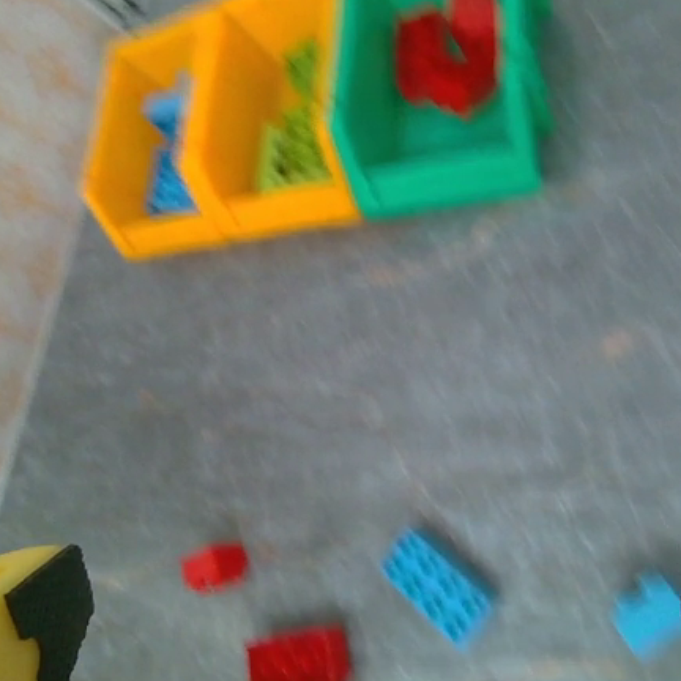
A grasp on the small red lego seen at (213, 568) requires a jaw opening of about 2.6 cm.
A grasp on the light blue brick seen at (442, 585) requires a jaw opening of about 3.6 cm.
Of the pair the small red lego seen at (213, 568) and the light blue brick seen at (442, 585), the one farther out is the small red lego.
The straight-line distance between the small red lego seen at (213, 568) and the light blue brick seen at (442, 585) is 16.0 cm.
